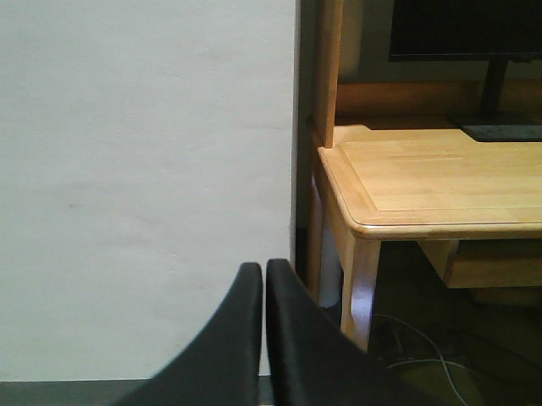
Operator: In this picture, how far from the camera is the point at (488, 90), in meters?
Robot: About 0.853 meters.
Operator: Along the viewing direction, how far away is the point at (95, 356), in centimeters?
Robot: It's 105.1 centimeters away.
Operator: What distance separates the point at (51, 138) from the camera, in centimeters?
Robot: Close to 80.2 centimeters.
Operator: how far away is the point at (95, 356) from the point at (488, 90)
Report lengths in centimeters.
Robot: Close to 108.3 centimeters.
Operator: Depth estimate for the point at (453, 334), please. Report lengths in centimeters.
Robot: I'd say 134.5 centimeters.
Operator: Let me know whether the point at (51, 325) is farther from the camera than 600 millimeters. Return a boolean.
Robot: True
